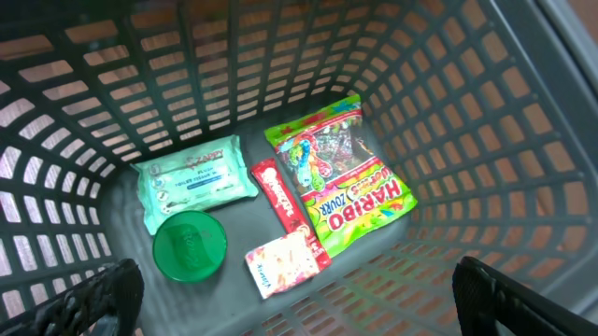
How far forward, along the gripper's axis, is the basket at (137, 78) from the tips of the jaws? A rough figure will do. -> 17 centimeters
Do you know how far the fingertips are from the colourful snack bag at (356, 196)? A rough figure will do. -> 30 centimeters
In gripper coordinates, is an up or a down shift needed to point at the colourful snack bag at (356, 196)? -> Down
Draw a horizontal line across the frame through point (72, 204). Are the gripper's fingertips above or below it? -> Below
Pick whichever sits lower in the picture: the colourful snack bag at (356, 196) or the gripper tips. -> The gripper tips
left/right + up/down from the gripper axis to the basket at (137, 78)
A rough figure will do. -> Left by 13 centimeters; up by 3 centimeters
